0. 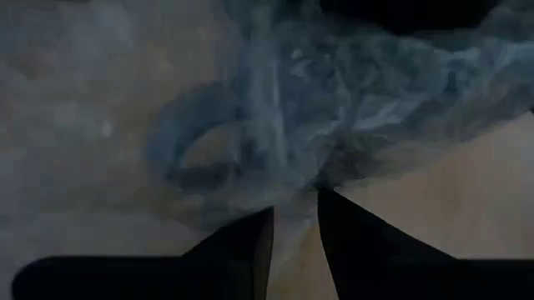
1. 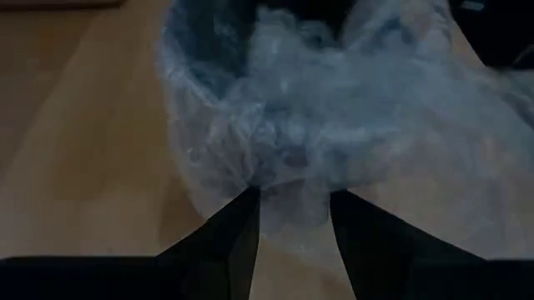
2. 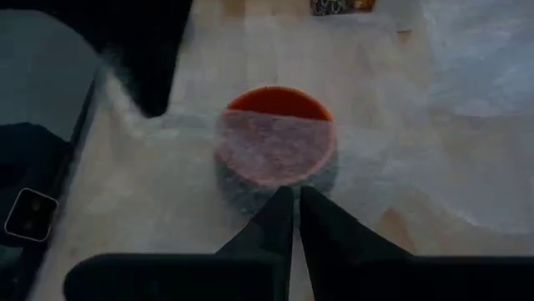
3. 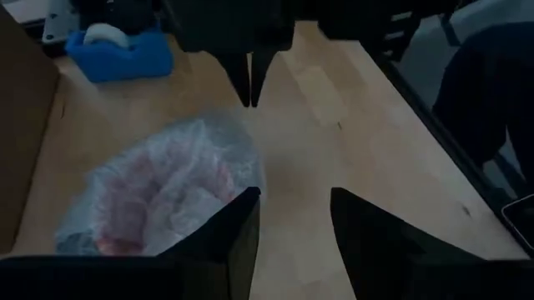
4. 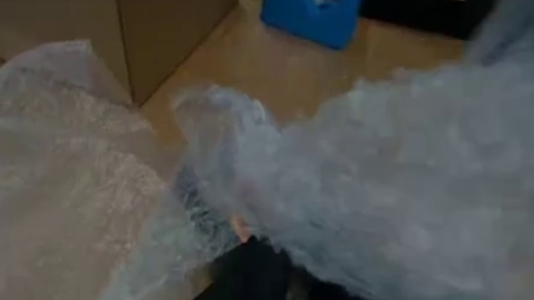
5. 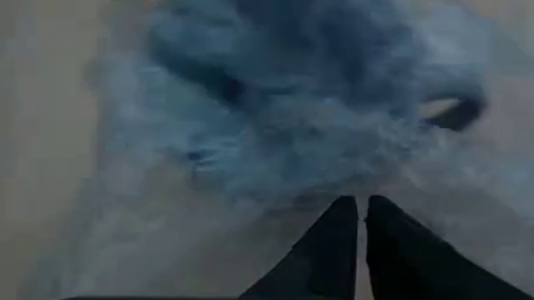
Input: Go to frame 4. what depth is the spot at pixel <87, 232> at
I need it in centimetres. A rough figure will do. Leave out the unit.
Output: 28
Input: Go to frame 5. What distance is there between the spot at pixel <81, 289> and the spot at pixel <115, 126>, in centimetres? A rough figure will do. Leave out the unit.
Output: 9
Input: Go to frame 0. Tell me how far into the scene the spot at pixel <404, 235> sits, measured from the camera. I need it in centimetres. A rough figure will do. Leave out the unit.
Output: 7
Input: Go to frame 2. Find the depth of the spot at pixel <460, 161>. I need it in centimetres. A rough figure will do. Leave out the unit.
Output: 30
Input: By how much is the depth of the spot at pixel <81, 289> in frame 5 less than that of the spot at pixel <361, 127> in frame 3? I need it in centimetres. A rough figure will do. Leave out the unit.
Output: 12
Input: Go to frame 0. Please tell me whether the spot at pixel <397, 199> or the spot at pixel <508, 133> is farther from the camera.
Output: spot at pixel <508, 133>
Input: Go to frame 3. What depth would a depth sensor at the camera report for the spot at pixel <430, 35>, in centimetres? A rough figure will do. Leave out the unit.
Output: 155
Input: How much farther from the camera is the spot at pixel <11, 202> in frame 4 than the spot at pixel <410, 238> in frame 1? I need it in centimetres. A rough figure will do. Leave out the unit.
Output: 23
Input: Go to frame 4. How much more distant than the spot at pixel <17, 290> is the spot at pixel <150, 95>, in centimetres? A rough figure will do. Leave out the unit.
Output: 14
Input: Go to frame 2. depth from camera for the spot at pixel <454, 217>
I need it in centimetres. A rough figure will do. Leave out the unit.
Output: 26
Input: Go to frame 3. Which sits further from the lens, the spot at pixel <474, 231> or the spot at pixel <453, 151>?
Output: spot at pixel <453, 151>
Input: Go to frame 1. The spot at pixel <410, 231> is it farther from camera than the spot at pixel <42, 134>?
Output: nope
